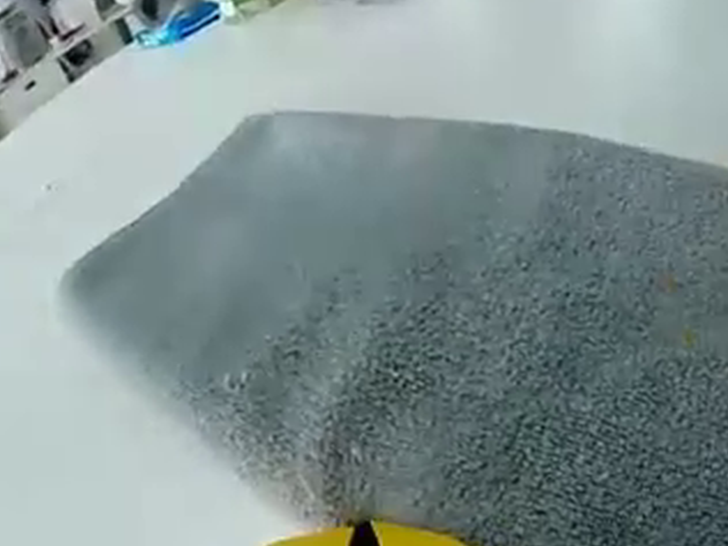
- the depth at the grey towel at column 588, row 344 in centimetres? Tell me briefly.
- Somewhere near 13.2 centimetres.
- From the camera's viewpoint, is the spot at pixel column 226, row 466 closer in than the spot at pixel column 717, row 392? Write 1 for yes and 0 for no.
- 0
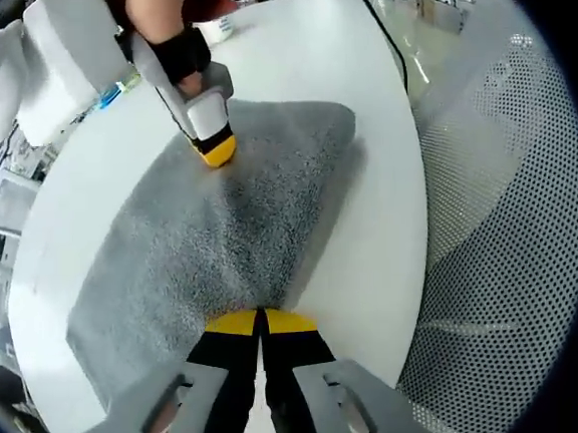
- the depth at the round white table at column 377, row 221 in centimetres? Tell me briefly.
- Somewhere near 13.8 centimetres.
